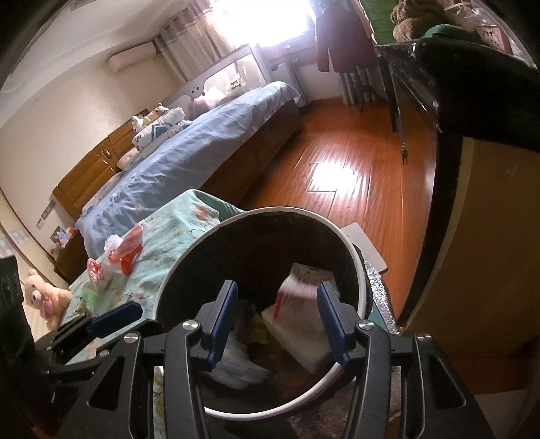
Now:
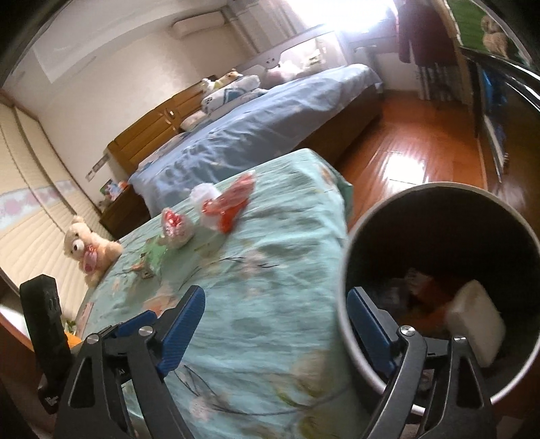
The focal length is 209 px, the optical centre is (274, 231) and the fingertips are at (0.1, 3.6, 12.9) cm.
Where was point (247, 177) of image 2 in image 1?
[137, 227]
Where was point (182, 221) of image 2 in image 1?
[101, 268]
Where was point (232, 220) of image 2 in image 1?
[131, 264]
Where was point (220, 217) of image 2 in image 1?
[120, 263]
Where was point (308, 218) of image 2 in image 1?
[170, 257]
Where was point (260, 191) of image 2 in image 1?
[150, 237]
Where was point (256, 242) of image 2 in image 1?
[141, 280]
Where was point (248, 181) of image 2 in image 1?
[137, 231]
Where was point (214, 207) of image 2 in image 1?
[115, 255]
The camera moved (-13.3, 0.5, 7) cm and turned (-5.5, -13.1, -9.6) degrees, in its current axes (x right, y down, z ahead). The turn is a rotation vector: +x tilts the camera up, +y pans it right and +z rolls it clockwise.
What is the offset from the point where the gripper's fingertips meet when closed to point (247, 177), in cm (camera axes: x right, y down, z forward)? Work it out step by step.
In image 1: (137, 227)
Lens distortion: too large to triangulate
Estimated depth ≈ 31.8 cm
Right of the camera ≈ -4.3 cm
Down from the camera ≈ -8.6 cm
From the fingertips = (right, down, depth) - fingertips = (-4.3, -8.6, 31.8) - (0.1, 3.6, 12.9) = (-4.4, -12.2, 18.9) cm
Between the fingers? no
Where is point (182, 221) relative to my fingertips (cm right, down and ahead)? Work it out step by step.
In image 1: (101, 268)
Lens distortion: too large to triangulate
Estimated depth ≈ 33.6 cm
Right of the camera ≈ -16.0 cm
Down from the camera ≈ -1.8 cm
From the fingertips = (right, down, depth) - fingertips = (-16.0, -1.8, 33.6) - (0.1, 3.6, 12.9) = (-16.1, -5.4, 20.7) cm
Between the fingers? no
